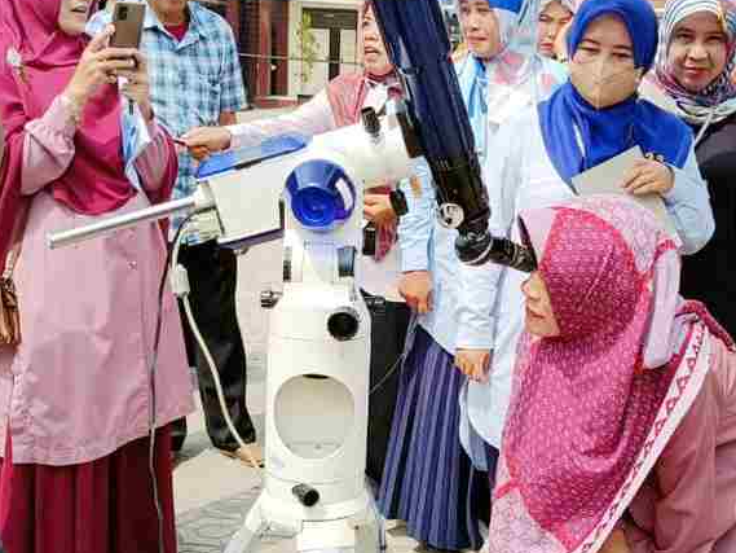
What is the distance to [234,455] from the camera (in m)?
4.14

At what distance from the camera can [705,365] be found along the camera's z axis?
170 centimetres

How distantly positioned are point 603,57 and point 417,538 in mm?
1683

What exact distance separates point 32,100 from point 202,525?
1537 mm

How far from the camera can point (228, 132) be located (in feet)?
7.72

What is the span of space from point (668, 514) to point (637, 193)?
901 mm

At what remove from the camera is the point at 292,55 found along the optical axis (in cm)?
2568

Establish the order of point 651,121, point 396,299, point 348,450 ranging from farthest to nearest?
point 396,299 > point 651,121 > point 348,450

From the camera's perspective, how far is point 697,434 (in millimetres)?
1682

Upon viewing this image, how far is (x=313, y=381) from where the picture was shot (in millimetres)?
1606

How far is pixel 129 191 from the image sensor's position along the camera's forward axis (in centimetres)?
281

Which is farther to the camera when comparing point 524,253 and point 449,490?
point 449,490

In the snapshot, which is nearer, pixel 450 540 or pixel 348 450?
pixel 348 450

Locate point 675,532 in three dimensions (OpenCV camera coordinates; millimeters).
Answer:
(509, 424, 1723)

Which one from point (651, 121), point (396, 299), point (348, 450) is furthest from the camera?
point (396, 299)

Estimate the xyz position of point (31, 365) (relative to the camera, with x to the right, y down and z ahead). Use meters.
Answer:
(-0.82, 0.22, 2.69)

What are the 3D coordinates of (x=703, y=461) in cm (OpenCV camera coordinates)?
(55, 30, 170)

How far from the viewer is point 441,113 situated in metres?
1.55

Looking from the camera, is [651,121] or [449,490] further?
[449,490]

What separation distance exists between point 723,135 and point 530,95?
0.60m

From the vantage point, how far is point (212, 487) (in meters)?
3.87

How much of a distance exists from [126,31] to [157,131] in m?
0.38

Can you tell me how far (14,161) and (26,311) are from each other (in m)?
0.38
